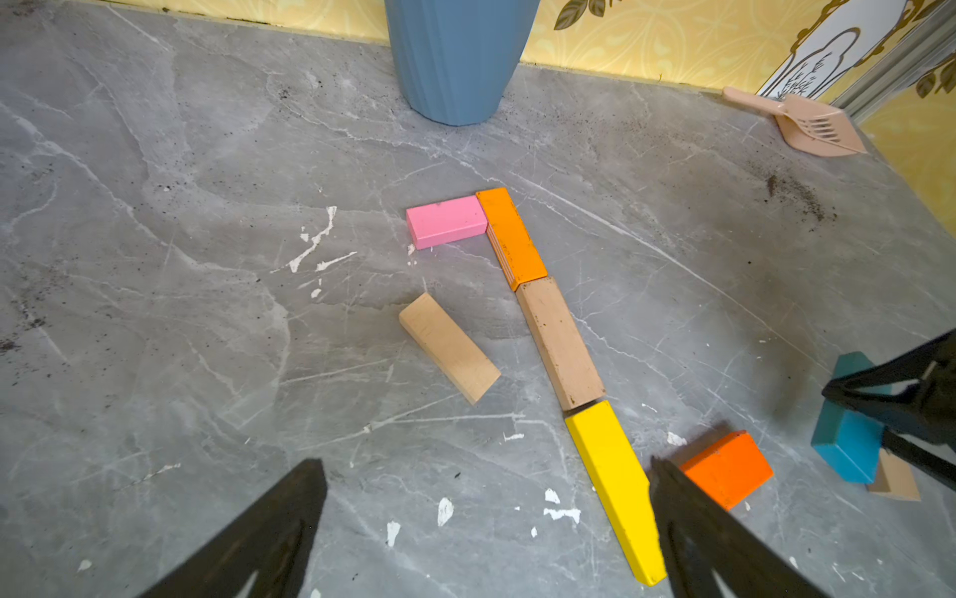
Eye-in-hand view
The loose tan block — real length, in inches? Just the number.
Answer: 2.9
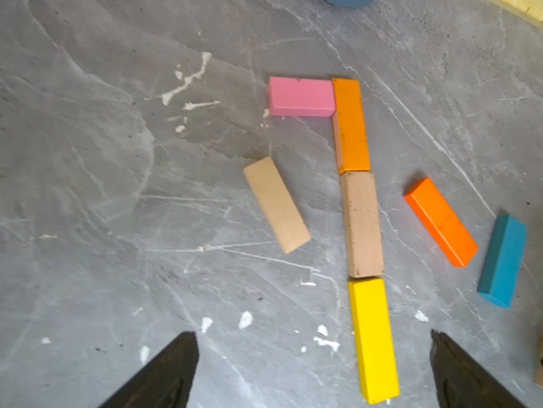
The pink block near <301, 96> — real length, in inches? Just the number.
Answer: 2.4
